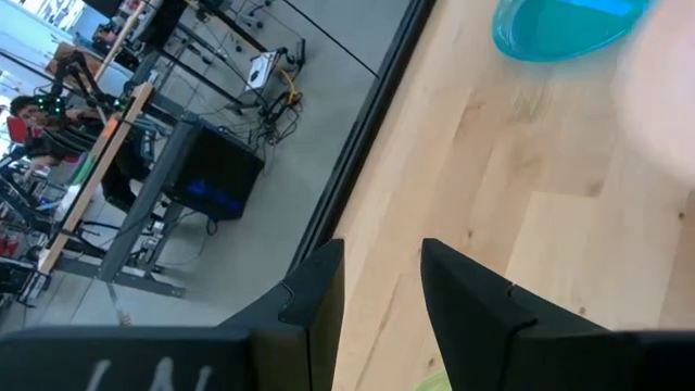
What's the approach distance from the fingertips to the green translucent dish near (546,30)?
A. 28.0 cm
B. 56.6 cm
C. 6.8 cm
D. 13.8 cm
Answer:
A
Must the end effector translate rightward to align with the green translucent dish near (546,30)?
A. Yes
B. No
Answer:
A
